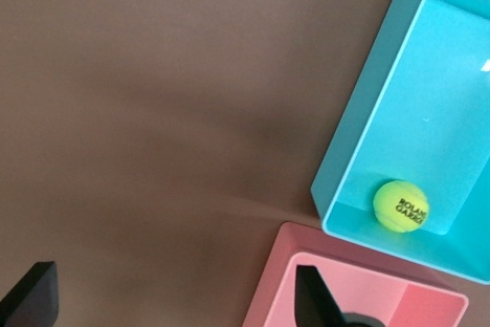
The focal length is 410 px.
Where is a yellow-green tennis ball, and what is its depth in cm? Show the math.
Position in the image: (400, 203)
Endpoints: (382, 225), (419, 188)
Size in the image = sqrt((419 - 382)**2 + (225 - 188)**2) = 52 px
Real size ~ 6.8 cm
Depth = focal length * real size / size in the image = 410 * 6.8 / 52 = 53.6 cm
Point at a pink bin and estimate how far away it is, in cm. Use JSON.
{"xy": [411, 303], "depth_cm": 59.7}
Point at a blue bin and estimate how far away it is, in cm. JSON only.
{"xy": [440, 115], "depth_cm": 55.3}
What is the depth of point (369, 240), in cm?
50.2
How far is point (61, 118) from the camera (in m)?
0.550
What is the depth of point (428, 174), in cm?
57.4
